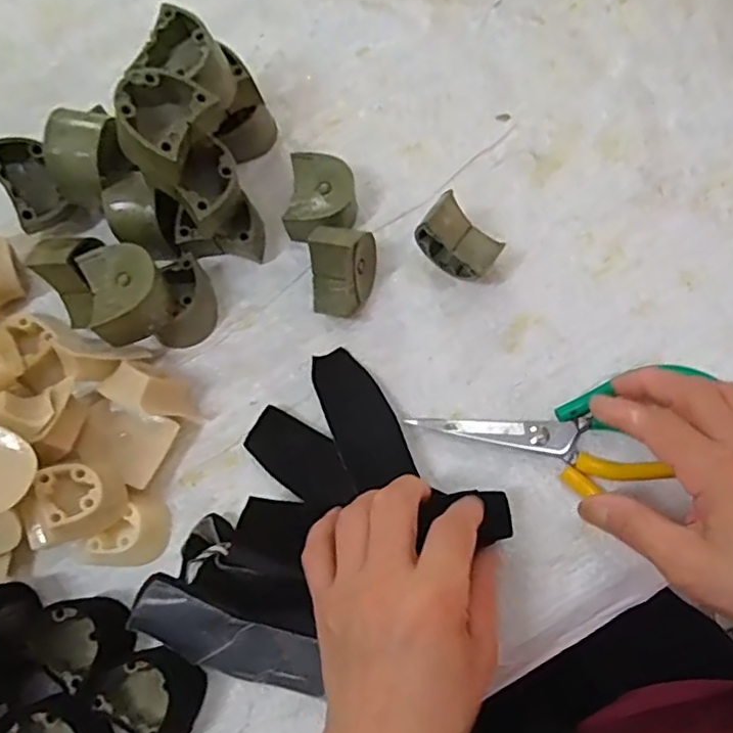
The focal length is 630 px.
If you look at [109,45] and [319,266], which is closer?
[319,266]

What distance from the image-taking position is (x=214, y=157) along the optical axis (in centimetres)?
38.2

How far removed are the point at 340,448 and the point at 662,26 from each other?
0.34 meters

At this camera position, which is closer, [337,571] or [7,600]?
[337,571]

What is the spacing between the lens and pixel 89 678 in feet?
1.03

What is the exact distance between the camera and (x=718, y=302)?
14.41 inches

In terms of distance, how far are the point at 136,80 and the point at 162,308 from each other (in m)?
0.11

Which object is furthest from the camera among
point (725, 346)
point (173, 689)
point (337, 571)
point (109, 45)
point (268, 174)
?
point (109, 45)

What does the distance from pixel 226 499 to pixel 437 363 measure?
146 mm

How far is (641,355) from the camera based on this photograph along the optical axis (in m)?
0.36

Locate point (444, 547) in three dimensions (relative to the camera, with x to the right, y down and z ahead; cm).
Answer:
(3.5, 8.1, 26.6)

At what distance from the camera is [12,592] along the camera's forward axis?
0.34 m

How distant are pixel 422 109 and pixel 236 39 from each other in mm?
131

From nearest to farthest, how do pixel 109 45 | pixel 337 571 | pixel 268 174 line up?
pixel 337 571
pixel 268 174
pixel 109 45

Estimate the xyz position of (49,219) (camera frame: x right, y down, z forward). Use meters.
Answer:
(-0.182, -0.081, 0.419)

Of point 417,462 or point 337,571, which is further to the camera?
point 417,462

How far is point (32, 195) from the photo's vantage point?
41.4 centimetres

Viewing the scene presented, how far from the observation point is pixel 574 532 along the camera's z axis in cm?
32.9

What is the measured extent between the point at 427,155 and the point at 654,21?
0.560 feet

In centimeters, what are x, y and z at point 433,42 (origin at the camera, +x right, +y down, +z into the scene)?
(4.9, -20.7, 45.0)

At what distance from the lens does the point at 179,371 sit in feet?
1.29

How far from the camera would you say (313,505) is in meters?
0.35

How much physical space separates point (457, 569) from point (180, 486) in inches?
7.32
